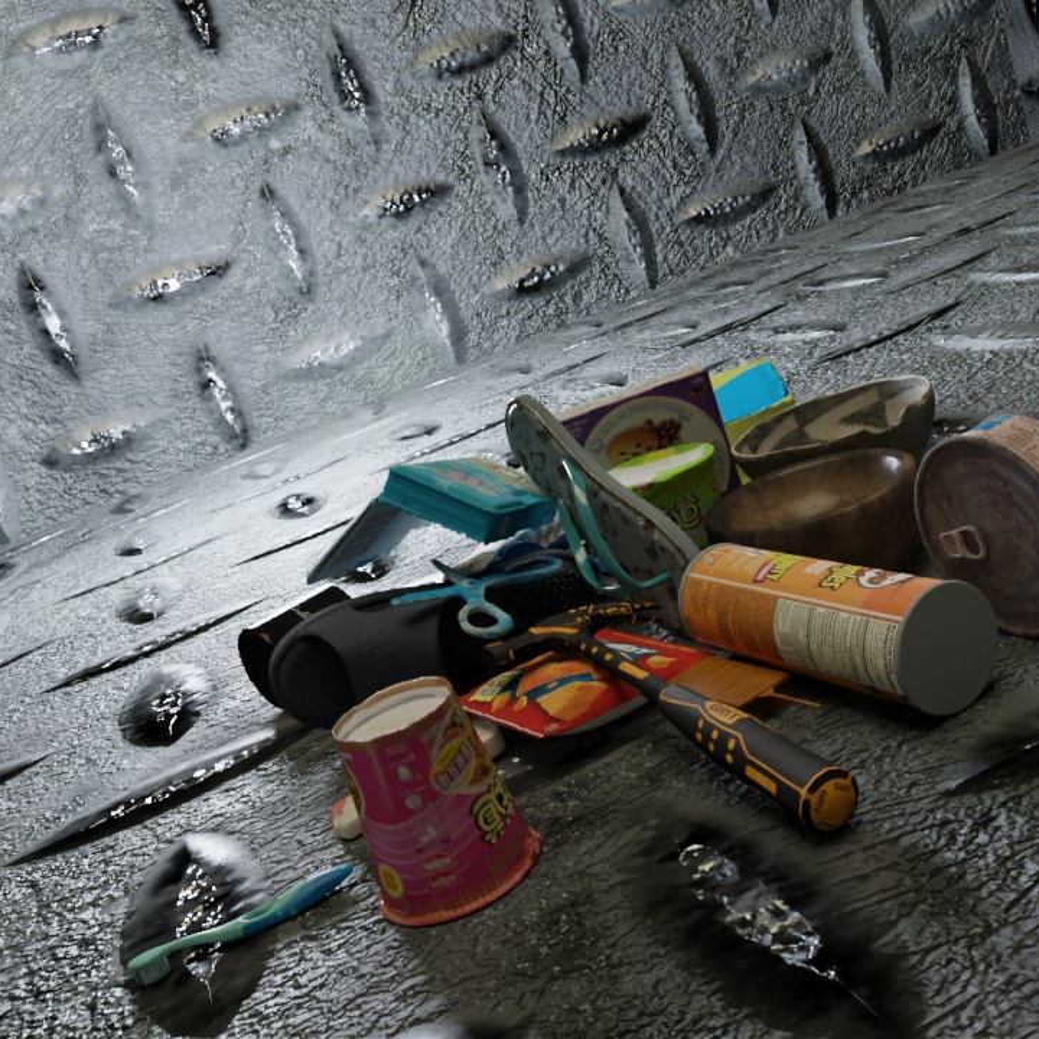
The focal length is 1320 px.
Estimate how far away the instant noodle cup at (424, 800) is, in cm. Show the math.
Edges: (366, 698), (487, 905)
Physical size across the line of sight ≈ 13.4 cm
Size in the image = √((487 − 366)² + (905 − 698)²) = 240 px
Depth = focal length × physical size / size in the image = 1320 × 13.4 / 240 = 73.7 cm
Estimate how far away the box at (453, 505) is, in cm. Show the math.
Edges: (311, 571), (555, 515)
Physical size across the line of sight ≈ 20.3 cm
Size in the image = √((555 − 311)² + (571 − 515)²) = 250 px
Depth = focal length × physical size / size in the image = 1320 × 20.3 / 250 = 107.2 cm
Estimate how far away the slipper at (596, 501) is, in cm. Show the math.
Edges: (513, 400), (680, 629)
Physical size across the line of sight ≈ 21.6 cm
Size in the image = √((680 − 513)² + (629 − 400)²) = 283 px
Depth = focal length × physical size / size in the image = 1320 × 21.6 / 283 = 100.7 cm
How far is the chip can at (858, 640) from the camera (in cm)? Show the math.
Edges: (679, 604), (996, 657)
Physical size across the line of sight ≈ 19.8 cm
Size in the image = √((996 − 679)² + (657 − 604)²) = 321 px
Depth = focal length × physical size / size in the image = 1320 × 19.8 / 321 = 81.4 cm
